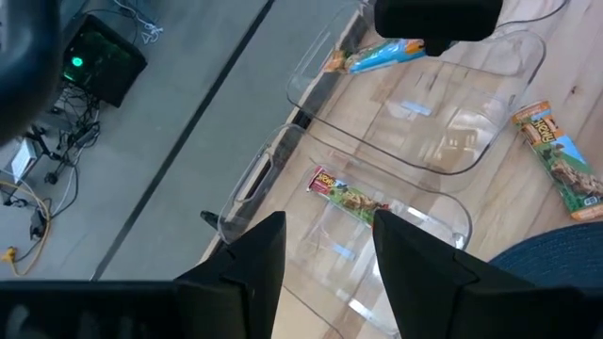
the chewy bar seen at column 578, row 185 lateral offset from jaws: Right: 0.277 m
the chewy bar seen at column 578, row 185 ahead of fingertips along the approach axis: 0.197 m
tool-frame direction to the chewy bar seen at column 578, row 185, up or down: Down
